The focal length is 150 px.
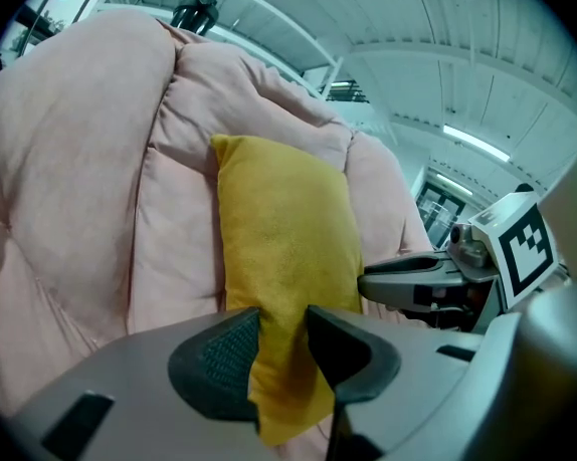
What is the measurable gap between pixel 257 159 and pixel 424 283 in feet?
0.597

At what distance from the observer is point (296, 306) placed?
111 mm

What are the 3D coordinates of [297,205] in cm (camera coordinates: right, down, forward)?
(0.7, -2.1, 12.7)

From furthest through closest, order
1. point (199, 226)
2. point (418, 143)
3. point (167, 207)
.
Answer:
point (418, 143) → point (199, 226) → point (167, 207)

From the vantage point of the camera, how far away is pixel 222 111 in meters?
0.143

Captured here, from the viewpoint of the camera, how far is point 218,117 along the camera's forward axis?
14.4 cm

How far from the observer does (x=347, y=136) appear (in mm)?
289

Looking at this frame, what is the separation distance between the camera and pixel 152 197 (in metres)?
0.123

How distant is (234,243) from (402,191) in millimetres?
362

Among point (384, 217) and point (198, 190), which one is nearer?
point (198, 190)

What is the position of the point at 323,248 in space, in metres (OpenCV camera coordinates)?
(0.030, 0.016, 0.129)

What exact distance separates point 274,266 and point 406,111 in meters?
4.182

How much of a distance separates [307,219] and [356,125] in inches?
206.42

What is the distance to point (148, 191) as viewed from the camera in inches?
4.73

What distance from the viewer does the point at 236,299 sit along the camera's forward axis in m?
0.113

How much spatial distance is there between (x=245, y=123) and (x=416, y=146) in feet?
16.663

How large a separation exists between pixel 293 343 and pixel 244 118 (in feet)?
0.795

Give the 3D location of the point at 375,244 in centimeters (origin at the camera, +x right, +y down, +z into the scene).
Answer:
(17.3, 2.8, 28.0)

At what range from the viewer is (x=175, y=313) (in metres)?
0.125

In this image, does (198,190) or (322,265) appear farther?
(198,190)

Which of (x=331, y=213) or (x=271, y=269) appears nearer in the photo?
(x=271, y=269)

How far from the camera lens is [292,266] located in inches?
4.69

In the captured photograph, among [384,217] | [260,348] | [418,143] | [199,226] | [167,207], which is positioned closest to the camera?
[260,348]
